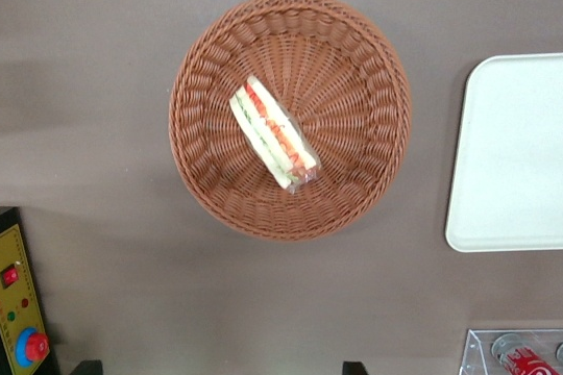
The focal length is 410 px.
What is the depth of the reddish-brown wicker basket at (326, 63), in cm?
49.0
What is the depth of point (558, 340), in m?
0.655
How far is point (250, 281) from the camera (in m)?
0.633
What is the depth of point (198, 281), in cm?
63.5
